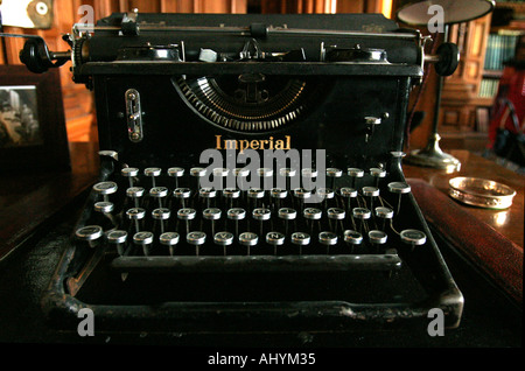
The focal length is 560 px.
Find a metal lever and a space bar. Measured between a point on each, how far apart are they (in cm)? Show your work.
Metal lever: pixel (133, 116), depth ≈ 47.6 cm
Space bar: pixel (256, 264), depth ≈ 41.6 cm
Difference across the image ≈ 15.7 cm
Depth difference = 47.6 - 41.6 = 6.0 cm
Straight-line distance = sqrt(difference across the image^2 + depth difference^2) = sqrt(15.7^2 + 6.0^2) = 16.8 cm
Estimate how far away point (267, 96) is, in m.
0.493
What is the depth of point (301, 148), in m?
0.490
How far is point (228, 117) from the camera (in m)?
0.488
